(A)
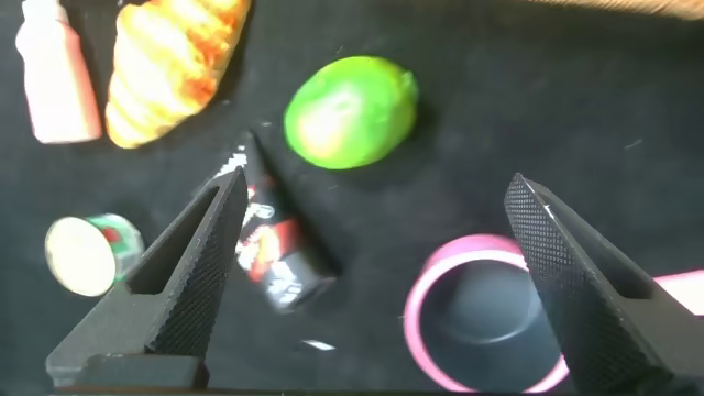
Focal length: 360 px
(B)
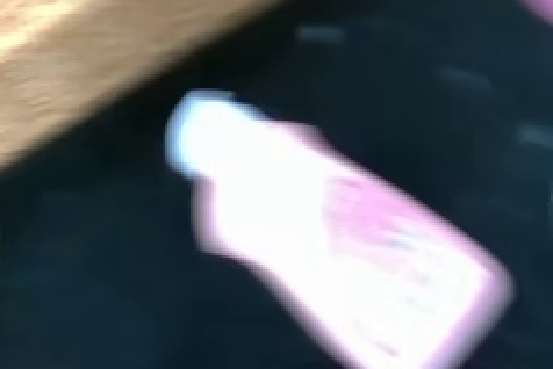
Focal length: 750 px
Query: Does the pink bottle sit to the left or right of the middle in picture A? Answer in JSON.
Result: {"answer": "left"}
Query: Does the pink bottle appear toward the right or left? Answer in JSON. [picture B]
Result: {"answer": "right"}
